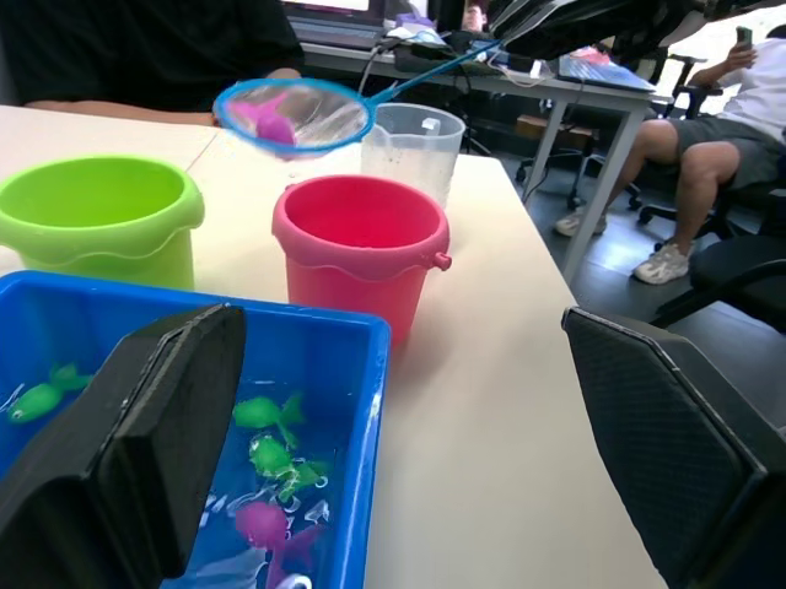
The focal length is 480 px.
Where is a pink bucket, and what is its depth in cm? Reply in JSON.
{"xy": [364, 232], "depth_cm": 35.1}
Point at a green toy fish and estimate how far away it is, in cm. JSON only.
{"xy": [42, 398], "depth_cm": 23.0}
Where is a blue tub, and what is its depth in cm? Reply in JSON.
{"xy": [58, 319], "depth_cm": 23.6}
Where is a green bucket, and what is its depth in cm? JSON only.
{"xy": [58, 214], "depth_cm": 30.7}
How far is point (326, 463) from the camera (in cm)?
22.7
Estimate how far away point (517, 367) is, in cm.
32.5
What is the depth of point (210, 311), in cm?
8.3
